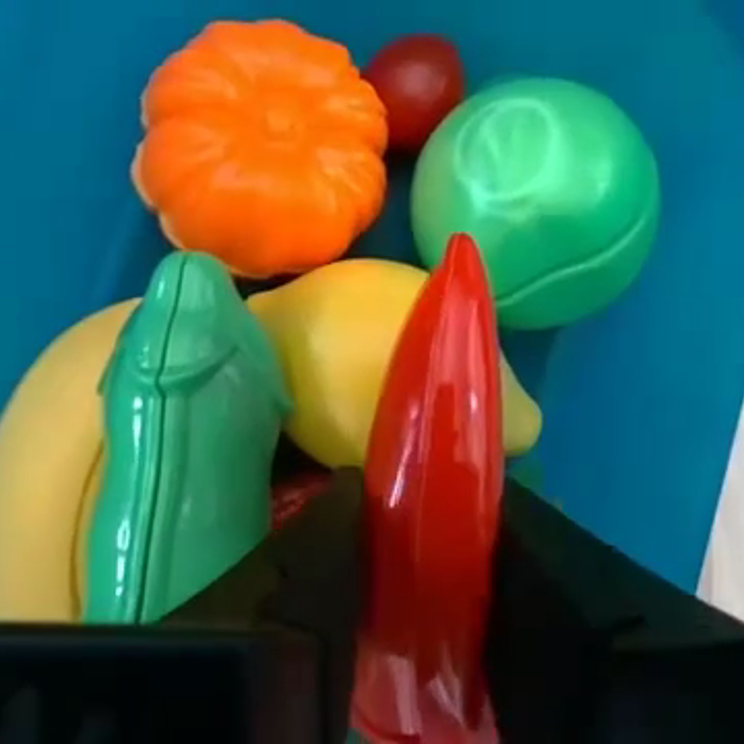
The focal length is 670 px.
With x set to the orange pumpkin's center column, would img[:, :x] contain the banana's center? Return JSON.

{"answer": "yes"}

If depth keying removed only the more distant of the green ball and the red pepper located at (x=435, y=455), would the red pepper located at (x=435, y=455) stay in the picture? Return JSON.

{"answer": "yes"}

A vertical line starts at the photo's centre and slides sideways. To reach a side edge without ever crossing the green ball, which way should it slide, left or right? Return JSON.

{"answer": "left"}

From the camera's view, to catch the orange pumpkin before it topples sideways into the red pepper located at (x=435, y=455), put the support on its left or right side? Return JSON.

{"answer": "right"}

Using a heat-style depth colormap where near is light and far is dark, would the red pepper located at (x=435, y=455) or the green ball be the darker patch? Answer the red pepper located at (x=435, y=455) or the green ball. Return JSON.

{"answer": "the green ball"}

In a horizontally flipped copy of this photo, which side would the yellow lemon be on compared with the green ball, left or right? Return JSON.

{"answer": "right"}

